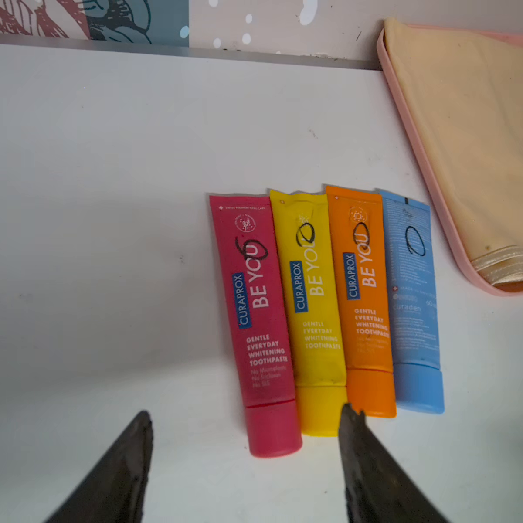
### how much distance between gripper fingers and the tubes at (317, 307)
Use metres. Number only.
0.094

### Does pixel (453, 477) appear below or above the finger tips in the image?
below

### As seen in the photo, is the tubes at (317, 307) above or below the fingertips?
above

